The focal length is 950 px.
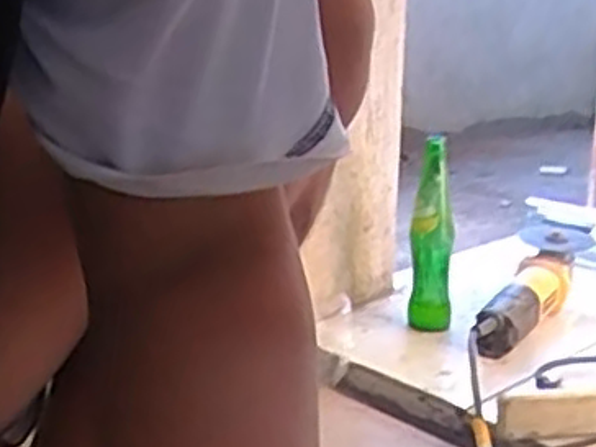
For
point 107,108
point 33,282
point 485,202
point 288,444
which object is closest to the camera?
point 107,108

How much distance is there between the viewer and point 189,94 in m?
0.33

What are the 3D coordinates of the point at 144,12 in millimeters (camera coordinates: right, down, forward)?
(-48, -67, 303)

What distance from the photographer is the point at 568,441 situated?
0.89m

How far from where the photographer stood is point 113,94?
31.7 cm

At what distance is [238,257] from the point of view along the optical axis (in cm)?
37.2

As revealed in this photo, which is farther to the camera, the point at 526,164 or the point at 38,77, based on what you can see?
the point at 526,164

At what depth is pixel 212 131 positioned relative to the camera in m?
0.34

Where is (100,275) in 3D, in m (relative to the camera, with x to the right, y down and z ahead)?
(-0.079, 0.021, 0.385)

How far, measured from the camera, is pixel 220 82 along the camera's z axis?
13.28 inches

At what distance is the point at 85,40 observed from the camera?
0.31 meters

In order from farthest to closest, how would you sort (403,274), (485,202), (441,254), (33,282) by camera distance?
(485,202) → (403,274) → (441,254) → (33,282)

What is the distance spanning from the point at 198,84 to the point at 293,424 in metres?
0.13

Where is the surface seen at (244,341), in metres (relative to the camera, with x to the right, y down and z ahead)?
(-0.020, 0.045, 0.363)

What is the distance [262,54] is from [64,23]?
72 millimetres

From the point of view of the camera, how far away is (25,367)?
50.3 cm

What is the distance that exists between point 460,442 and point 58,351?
1.785 feet

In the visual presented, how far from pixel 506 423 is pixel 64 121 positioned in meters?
0.68

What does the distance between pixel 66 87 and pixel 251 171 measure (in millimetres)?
71

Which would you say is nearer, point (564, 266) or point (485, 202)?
point (564, 266)

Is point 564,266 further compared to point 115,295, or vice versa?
point 564,266

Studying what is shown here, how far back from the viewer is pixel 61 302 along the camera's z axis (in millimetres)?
499

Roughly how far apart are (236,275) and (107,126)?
82 mm
